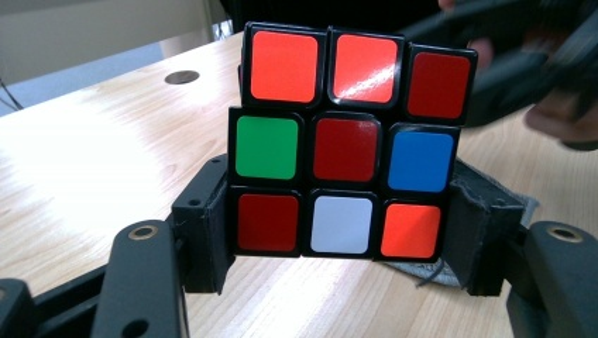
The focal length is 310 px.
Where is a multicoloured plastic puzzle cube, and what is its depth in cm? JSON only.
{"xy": [347, 120], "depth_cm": 7.8}
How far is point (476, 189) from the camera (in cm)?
7.8
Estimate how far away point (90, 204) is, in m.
0.246
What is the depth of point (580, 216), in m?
0.231
